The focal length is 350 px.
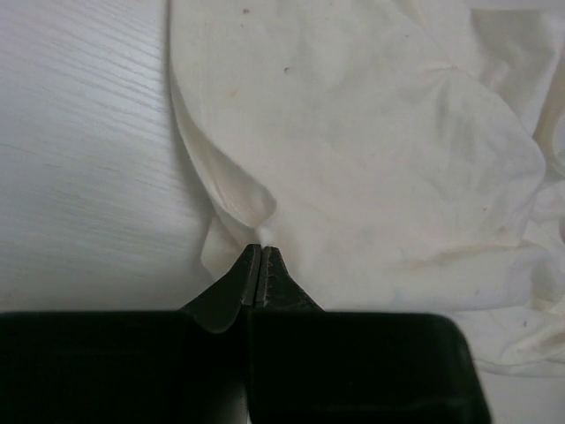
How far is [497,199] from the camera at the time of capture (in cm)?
23.4

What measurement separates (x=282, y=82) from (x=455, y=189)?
134 mm

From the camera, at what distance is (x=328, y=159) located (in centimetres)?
19.9

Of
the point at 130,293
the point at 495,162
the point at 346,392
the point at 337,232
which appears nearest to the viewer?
the point at 346,392

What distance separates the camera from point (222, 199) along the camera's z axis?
0.564 ft

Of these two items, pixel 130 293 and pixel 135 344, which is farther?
pixel 130 293

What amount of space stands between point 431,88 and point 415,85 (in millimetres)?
11

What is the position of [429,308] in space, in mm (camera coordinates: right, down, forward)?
(95, 58, 213)

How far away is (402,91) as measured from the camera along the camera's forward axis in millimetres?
207

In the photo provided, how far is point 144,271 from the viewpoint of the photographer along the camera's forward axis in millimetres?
163

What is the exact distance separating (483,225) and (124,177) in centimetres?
22.6

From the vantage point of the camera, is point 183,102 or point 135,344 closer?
point 135,344

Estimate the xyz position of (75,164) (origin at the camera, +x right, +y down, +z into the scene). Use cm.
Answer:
(-8.5, -2.2, 14.6)

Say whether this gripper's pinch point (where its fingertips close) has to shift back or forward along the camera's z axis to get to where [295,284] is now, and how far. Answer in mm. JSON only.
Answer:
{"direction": "back", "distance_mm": 50}

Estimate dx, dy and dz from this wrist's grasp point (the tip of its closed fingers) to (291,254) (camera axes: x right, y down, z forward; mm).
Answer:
(14, 4, 37)

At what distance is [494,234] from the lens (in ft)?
0.78

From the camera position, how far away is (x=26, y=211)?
0.460ft

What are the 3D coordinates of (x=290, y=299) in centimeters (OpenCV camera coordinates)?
(0.4, 2.1, 8.8)

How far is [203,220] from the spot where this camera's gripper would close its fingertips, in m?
0.04

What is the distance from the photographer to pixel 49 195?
0.470 feet

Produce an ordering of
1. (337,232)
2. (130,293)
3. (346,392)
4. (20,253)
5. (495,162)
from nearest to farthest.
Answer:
(346,392), (20,253), (130,293), (337,232), (495,162)

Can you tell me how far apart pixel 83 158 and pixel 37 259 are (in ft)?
0.15

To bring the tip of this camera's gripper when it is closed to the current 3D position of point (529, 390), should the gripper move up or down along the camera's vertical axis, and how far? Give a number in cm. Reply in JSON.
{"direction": "down", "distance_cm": 15.2}

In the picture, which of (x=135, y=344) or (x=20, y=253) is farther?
(x=20, y=253)

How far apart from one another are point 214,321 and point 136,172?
108mm

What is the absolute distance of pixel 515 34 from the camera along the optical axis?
238 millimetres

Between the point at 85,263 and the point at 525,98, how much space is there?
0.959ft
